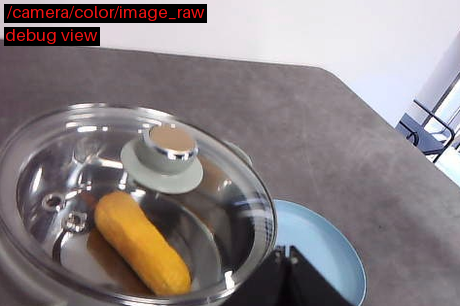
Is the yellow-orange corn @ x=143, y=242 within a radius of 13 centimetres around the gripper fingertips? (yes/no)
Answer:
No.
